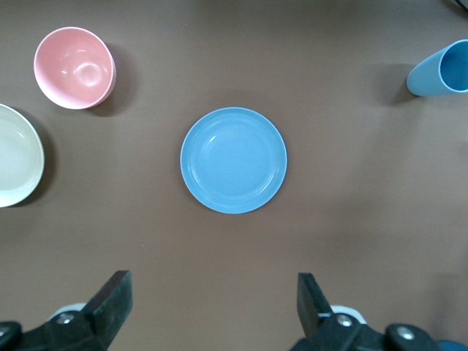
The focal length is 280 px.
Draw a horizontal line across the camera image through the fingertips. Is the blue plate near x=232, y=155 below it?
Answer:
No.
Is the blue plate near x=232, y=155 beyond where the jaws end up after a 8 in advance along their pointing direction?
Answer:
Yes.
